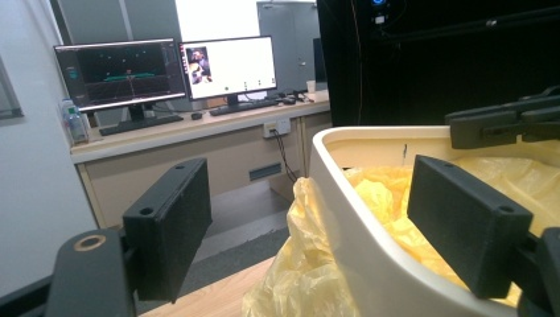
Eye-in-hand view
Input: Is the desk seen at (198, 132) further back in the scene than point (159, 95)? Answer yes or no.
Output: No.
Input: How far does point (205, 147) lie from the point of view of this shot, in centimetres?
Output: About 152.0 centimetres.
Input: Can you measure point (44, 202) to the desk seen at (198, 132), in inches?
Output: About 28.5 inches.
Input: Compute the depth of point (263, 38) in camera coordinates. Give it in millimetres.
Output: About 1863 millimetres.
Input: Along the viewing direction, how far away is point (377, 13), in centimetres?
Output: About 141.3 centimetres.
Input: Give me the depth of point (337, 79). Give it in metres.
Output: About 1.484 metres.
